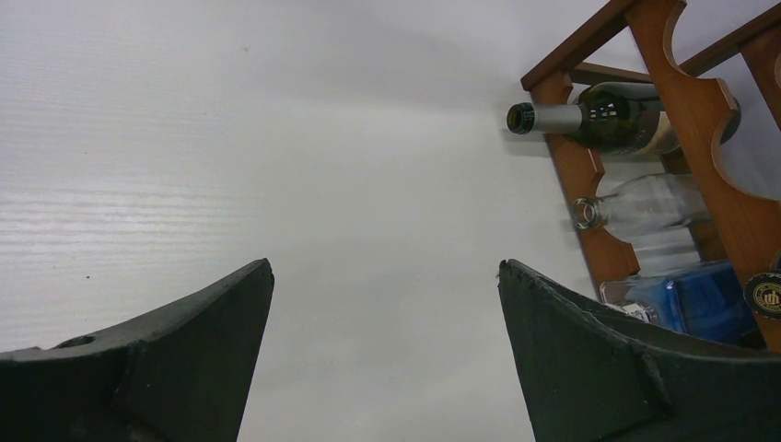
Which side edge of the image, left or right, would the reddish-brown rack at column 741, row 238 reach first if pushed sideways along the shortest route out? Right.
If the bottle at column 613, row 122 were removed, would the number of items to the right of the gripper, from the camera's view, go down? Yes.
